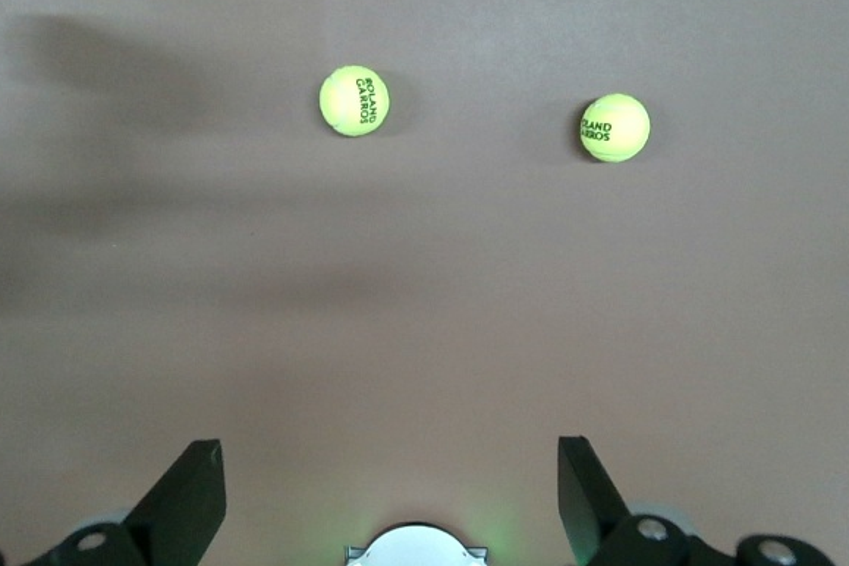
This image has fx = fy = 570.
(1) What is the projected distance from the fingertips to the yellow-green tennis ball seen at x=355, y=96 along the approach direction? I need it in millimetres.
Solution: 407 mm forward.
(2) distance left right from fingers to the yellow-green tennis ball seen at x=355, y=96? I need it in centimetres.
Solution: 5.6 cm left.
